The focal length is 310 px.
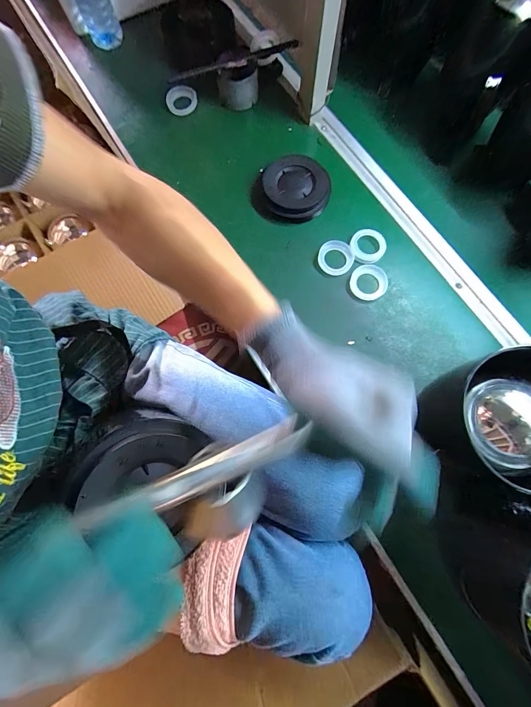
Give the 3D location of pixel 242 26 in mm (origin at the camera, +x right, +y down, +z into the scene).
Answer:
(-48, -682, 638)

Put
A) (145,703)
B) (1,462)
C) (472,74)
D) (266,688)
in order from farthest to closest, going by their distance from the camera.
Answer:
1. (472,74)
2. (145,703)
3. (266,688)
4. (1,462)

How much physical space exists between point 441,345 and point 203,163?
60.5 centimetres

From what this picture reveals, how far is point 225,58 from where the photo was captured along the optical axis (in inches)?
20.41

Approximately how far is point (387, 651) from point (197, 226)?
1.697 ft

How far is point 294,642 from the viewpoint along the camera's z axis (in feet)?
0.90

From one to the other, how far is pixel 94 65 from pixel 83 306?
2.052ft

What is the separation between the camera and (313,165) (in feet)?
1.71

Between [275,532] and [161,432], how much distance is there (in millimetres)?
172

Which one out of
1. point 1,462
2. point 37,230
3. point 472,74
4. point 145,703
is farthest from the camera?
point 37,230

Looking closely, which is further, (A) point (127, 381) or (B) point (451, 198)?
(B) point (451, 198)

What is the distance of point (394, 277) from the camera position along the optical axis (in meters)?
0.50

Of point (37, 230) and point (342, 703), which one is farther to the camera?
point (37, 230)

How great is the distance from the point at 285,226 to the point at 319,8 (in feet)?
1.05

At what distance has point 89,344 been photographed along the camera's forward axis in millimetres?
359

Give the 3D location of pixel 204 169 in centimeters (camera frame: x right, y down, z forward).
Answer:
(-13.4, -40.6, 67.4)

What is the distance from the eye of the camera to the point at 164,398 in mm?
348

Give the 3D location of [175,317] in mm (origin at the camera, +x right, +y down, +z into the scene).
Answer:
(-162, -66, 553)

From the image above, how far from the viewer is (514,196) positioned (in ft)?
1.77

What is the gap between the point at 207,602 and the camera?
0.28m

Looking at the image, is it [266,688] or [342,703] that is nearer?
[342,703]

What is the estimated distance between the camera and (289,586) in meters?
0.28

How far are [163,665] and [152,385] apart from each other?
0.42m
